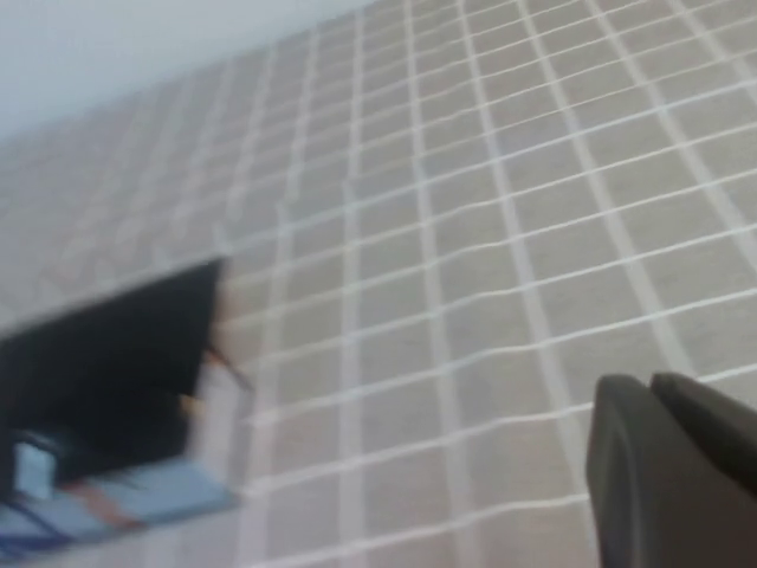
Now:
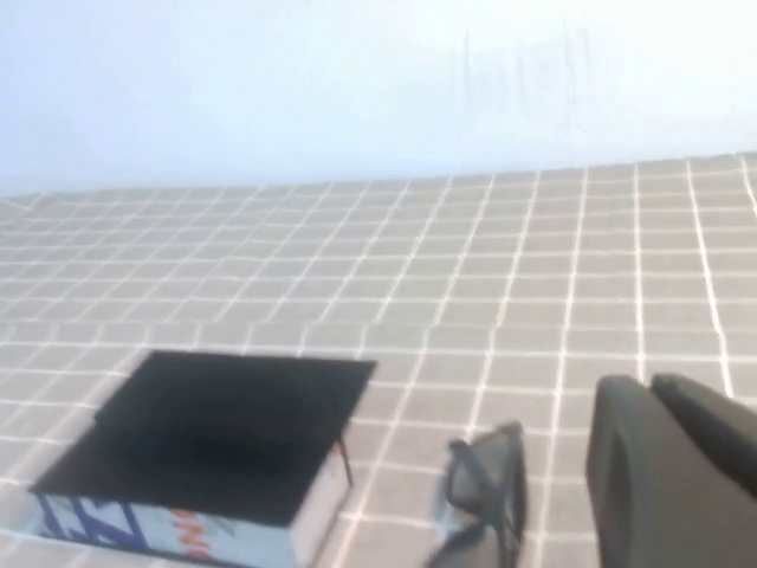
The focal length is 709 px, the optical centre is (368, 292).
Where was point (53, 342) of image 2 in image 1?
out of view
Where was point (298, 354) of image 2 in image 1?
[160, 277]
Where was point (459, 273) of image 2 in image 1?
[305, 137]
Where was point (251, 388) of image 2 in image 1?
[110, 329]
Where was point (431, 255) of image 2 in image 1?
[271, 129]
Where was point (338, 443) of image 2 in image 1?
[212, 353]
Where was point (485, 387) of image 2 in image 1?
[355, 245]
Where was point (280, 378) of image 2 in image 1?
[138, 307]
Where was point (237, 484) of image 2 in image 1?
[119, 431]
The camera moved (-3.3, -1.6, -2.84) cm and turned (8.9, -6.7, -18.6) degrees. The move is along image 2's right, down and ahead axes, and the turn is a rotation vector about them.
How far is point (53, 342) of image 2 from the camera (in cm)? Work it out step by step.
Match in image 1: out of view, so can't triangulate
Estimated depth: about 58.6 cm
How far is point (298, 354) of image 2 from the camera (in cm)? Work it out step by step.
Match in image 1: (160, 277)
Lens distortion: small
Without the rotation = (160, 277) rotated by (-8.9, 6.7, 18.6) degrees = (244, 334)
Parallax in x = 244 - 298 = -54 px
Pixels from centre = 244 - 368 = -124 px
Depth = (focal length * move right - pixels from centre * move ahead) / parallax = (709 * (-3.3) - (-124) * (-2.84)) / (-54) = (-2339.7 - 352.16) / (-54) = -2691.86 / (-54) = 49.8 cm
